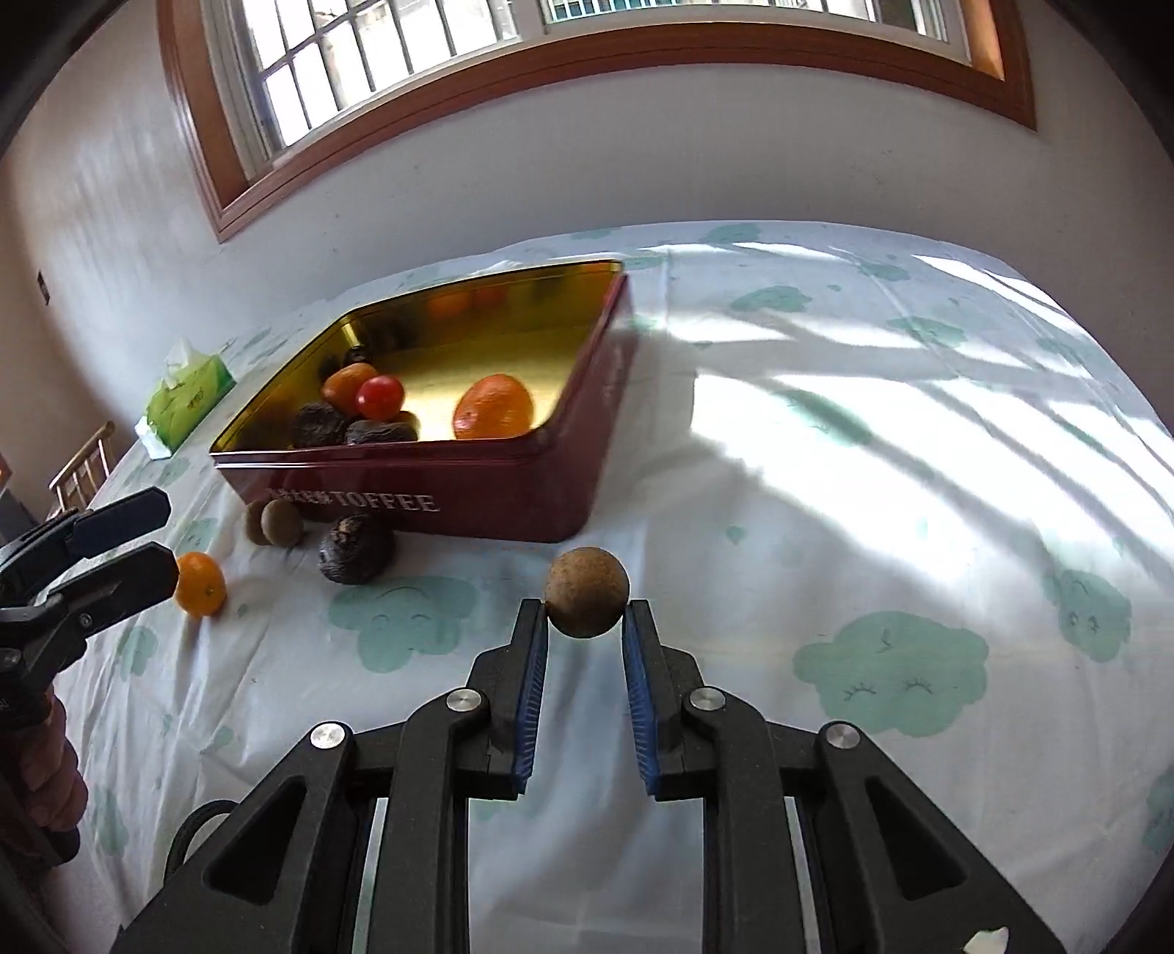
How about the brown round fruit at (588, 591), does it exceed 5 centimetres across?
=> No
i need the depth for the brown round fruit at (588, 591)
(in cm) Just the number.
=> 11.4
